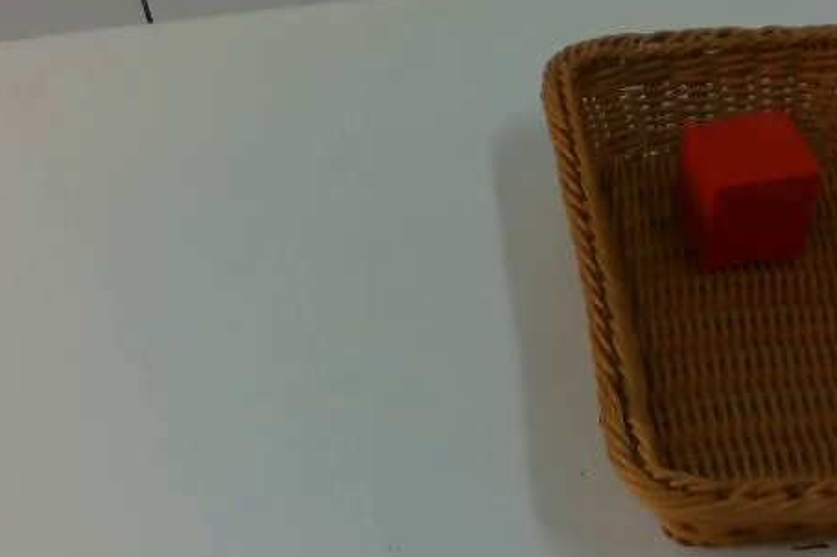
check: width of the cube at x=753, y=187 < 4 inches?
yes

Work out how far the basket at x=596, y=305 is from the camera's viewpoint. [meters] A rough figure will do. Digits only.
0.45

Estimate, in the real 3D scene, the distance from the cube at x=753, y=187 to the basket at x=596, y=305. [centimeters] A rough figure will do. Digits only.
10

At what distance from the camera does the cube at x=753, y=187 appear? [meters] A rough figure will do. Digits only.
0.49

